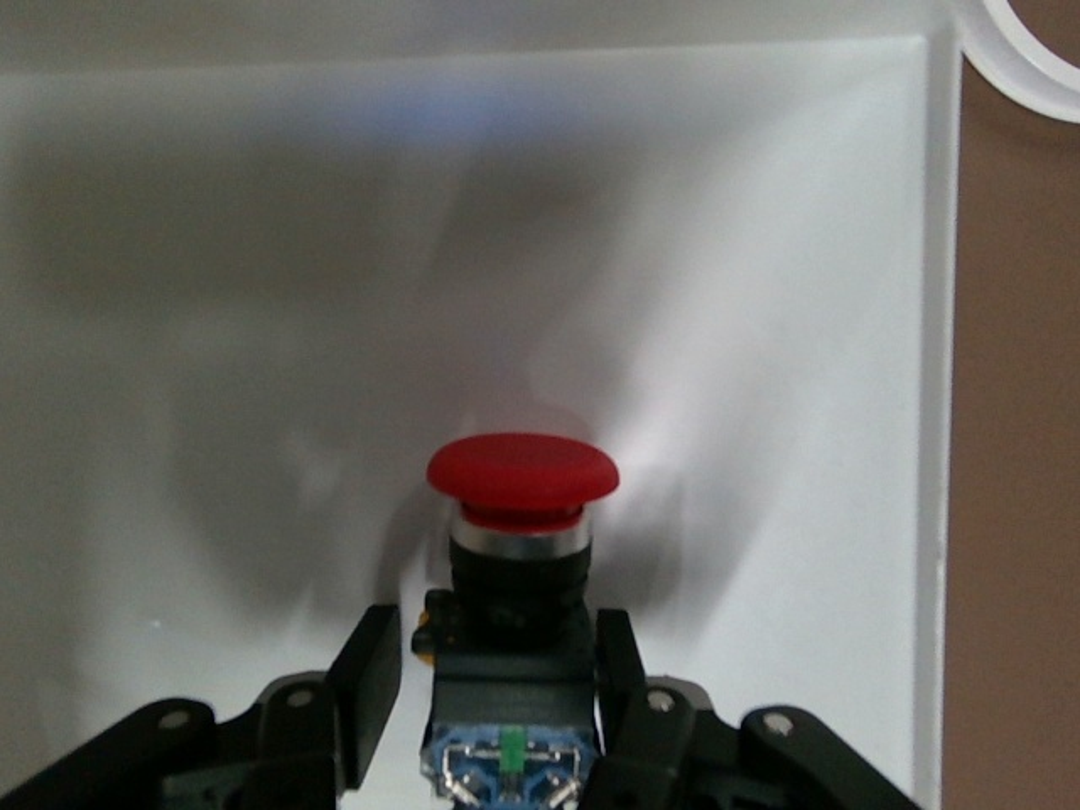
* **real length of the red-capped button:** 4cm
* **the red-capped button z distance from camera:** 13cm
